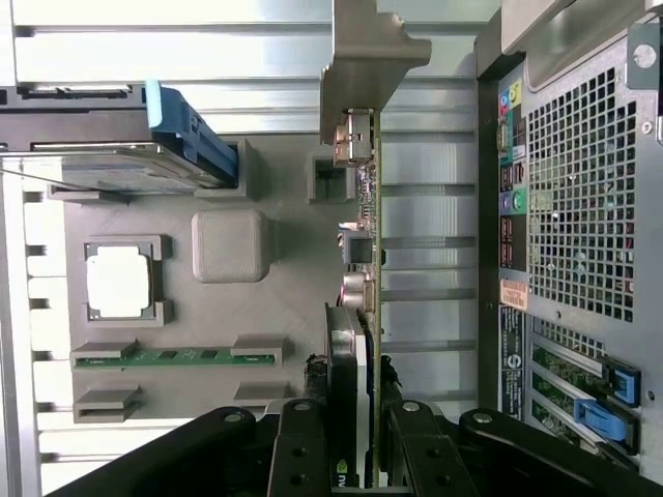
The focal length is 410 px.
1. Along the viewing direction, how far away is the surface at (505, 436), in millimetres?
94 millimetres
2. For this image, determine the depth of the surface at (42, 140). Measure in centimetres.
14.8 centimetres
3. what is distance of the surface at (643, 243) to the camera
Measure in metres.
0.162 metres
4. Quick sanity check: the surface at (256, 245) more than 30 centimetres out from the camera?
no
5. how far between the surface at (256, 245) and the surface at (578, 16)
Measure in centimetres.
20.3 centimetres
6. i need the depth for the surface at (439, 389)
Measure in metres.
0.314 metres
